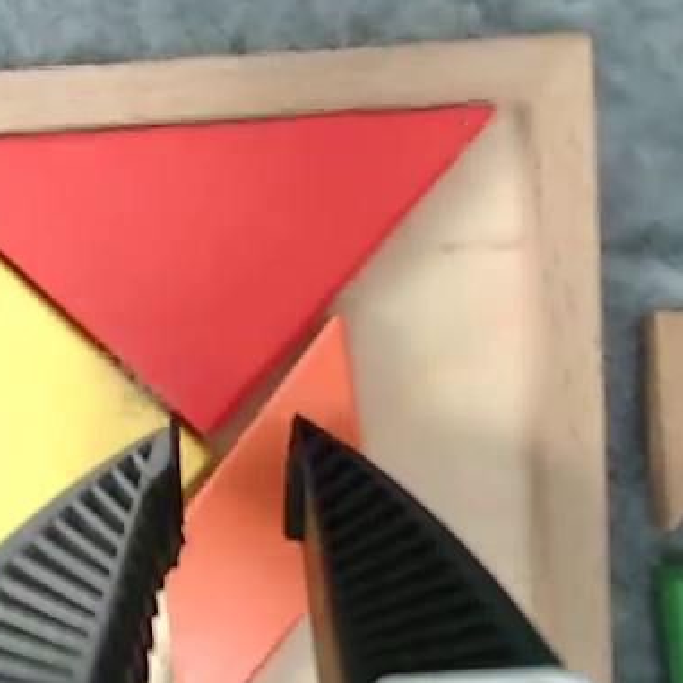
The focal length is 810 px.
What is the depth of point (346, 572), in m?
0.096
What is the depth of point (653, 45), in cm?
13.5
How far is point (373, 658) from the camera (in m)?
0.084
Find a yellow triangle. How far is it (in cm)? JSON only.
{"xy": [0, 411], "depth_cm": 13.3}
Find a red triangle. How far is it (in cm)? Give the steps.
Location: (198, 248)
Endpoints: (194, 126), (214, 425)
Apparent span = sqrt((214 - 194)**2 + (425 - 126)**2) = 300 px
Actual span ~ 4.8 cm
Depth = focal length * actual span / apparent span = 810 * 4.8 / 300 = 13.0 cm
